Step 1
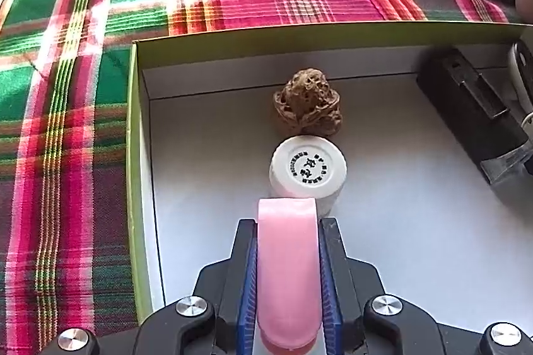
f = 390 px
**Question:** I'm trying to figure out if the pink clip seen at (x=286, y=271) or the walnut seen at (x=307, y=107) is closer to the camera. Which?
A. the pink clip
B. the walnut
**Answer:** A

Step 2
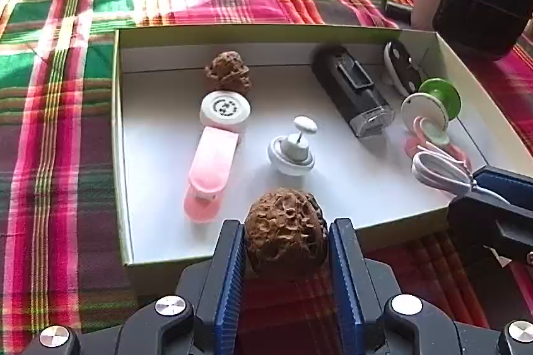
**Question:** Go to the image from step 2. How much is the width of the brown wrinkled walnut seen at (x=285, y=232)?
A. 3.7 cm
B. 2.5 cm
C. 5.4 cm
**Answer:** B

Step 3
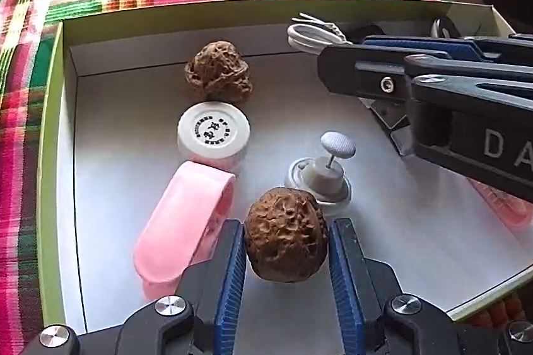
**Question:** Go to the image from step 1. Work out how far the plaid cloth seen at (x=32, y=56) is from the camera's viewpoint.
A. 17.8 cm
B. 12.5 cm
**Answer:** A

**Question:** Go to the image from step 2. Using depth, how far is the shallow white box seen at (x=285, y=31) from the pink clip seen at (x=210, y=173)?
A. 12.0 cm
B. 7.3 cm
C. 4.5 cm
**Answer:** A

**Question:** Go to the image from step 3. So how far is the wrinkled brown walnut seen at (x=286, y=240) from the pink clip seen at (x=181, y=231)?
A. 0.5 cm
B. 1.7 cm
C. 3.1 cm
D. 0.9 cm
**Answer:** C

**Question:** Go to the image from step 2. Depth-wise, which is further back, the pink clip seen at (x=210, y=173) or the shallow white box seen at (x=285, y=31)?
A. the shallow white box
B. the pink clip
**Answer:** A

